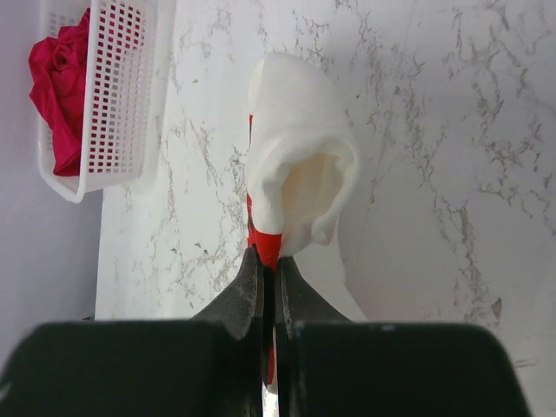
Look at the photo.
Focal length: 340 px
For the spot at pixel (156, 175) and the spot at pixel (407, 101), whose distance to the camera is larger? spot at pixel (156, 175)
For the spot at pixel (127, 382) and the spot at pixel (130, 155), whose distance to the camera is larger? spot at pixel (130, 155)
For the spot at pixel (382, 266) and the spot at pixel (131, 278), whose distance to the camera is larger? spot at pixel (131, 278)
